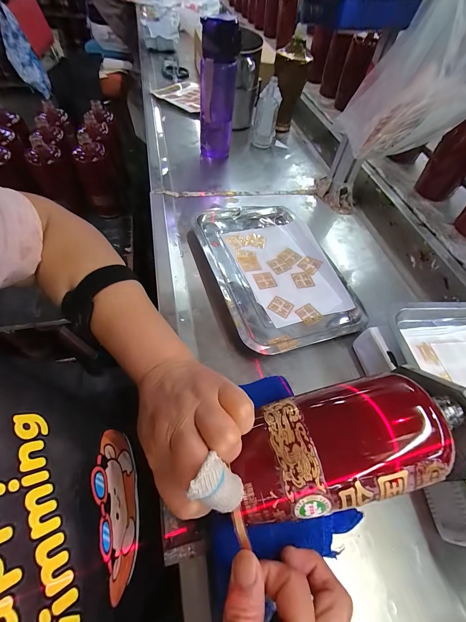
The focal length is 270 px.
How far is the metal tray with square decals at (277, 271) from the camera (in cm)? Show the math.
Edges: (229, 207), (313, 344)
Real size ~ 26.6 cm
Size in the image = sqrt((313 - 229)**2 + (344 - 207)**2) = 161 px
Distance = focal length * real size / size in the image = 270 * 26.6 / 161 = 44.6 cm
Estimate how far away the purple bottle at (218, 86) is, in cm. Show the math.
Edges: (220, 14), (218, 159)
Real size ~ 30.3 cm
Size in the image = sqrt((220 - 218)**2 + (159 - 14)**2) = 145 px
Distance = focal length * real size / size in the image = 270 * 30.3 / 145 = 56.4 cm
